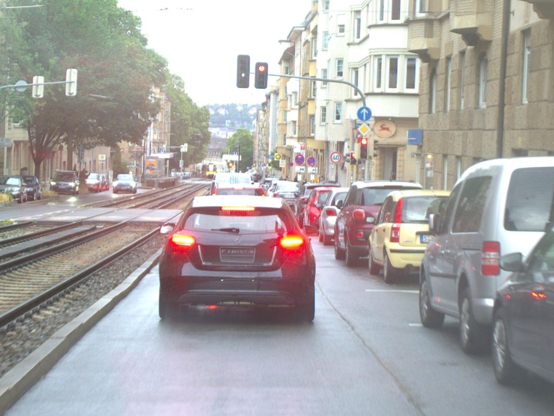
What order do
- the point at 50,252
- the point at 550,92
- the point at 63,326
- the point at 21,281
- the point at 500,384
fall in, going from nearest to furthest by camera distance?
1. the point at 500,384
2. the point at 63,326
3. the point at 21,281
4. the point at 50,252
5. the point at 550,92

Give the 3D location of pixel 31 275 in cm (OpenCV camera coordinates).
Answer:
(-396, 109, 2393)

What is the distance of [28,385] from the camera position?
10740 mm

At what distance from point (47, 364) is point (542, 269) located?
3965mm

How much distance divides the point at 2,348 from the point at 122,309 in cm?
383

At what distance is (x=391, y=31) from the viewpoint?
70756 mm

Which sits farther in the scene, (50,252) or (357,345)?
(50,252)

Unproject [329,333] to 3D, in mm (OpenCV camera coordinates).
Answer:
(560, 1331, 15868)

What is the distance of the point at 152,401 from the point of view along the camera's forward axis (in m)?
10.8

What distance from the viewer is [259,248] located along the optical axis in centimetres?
1598

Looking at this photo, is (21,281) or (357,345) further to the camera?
(21,281)

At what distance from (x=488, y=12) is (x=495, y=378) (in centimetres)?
2817

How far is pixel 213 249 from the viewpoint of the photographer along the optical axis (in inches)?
629

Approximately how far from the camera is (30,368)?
12207 millimetres

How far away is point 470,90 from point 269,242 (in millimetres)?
30907

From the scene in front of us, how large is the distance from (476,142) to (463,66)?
504 cm

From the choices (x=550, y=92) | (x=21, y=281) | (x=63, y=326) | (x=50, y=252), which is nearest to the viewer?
(x=63, y=326)

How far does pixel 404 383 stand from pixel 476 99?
114 ft

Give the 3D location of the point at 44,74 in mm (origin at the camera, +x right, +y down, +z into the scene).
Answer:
(-12008, -6842, 76690)

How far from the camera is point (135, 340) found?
14.5m

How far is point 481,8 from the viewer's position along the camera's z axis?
4040cm

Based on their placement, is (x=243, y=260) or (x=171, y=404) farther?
(x=243, y=260)

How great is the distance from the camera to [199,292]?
15.9 m
